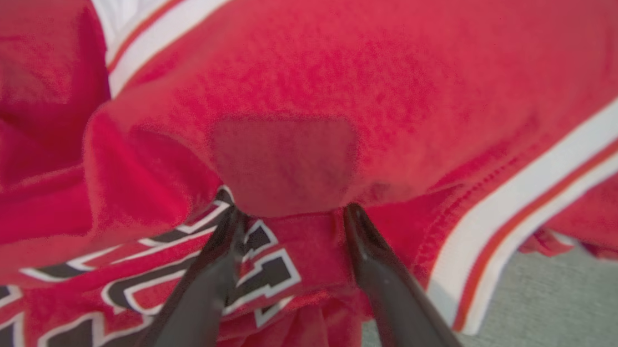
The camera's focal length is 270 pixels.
Estimate the camera's range to point column 521, row 290.
[A] 12.8 cm
[B] 6.2 cm

A

Work out how far point column 535, row 277 is from the camera's viewpoint.
[A] 28.8 cm
[B] 43.0 cm
[C] 12.9 cm
[D] 19.3 cm

C

Estimate the distance that separates point column 489, row 337 and point column 493, row 333. (Unit: cm)

0.3 cm

In this picture, how far from the camera is point column 536, row 338?
[A] 21.2 cm
[B] 7.6 cm
[C] 12.7 cm

C

Is point column 493, row 333 less than 7.7 cm from the camera?
[A] Yes
[B] No

B

Is it more than 6 cm from the camera to point column 489, row 337?
[A] Yes
[B] No

A

